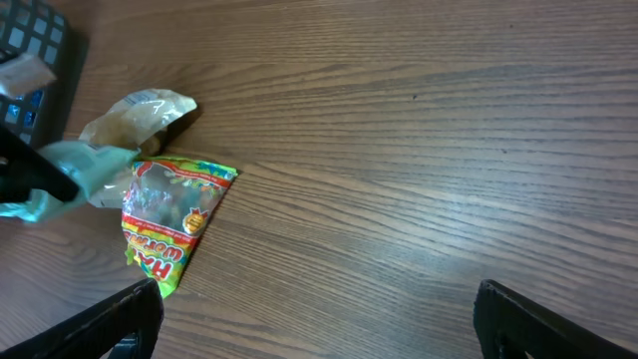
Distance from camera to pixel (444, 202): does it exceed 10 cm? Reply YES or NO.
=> YES.
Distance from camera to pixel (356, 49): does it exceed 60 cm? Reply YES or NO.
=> NO.
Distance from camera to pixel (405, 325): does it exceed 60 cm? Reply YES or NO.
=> NO.
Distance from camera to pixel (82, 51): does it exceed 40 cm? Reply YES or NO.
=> YES.
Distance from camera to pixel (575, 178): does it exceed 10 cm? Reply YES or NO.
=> YES.
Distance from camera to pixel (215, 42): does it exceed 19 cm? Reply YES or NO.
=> YES.
